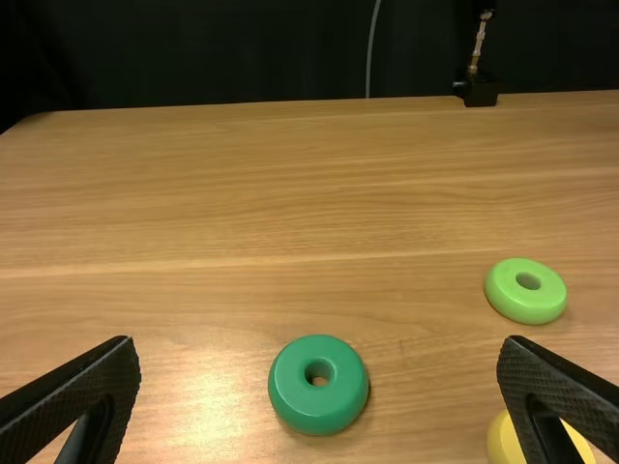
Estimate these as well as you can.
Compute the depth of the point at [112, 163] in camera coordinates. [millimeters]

About 447 mm

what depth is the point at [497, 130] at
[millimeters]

About 492 mm

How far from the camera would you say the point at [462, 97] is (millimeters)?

About 565 mm

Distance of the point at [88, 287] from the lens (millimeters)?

About 296 mm

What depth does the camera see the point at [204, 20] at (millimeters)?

About 553 mm

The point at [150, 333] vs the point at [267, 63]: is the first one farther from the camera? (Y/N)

N

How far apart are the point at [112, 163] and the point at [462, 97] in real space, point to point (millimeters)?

About 493 mm

